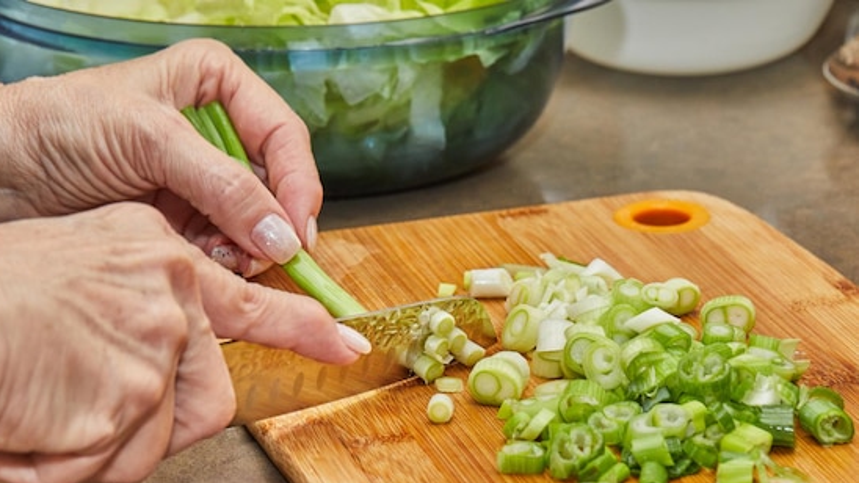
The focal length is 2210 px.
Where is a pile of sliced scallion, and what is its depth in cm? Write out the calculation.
Pixel: (643, 389)
Edge pixels: (464, 286), (850, 439)
Size in pixels = sqrt((850 - 464)^2 + (439 - 286)^2) = 415 px
True size: about 17.8 cm
Distance from the camera = focal length * true size / size in pixels = 2210 * 17.8 / 415 = 94.8 cm
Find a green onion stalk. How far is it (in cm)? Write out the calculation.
Pixel: (300, 262)
Edge pixels: (199, 107), (344, 315)
Size in pixels = sqrt((344 - 199)^2 + (315 - 107)^2) = 254 px
True size: about 11.8 cm
Distance from the camera = focal length * true size / size in pixels = 2210 * 11.8 / 254 = 102.7 cm
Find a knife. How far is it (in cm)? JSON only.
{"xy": [270, 372], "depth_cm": 93.9}
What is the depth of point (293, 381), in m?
0.947
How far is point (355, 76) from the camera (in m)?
1.119
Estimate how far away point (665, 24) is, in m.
1.334
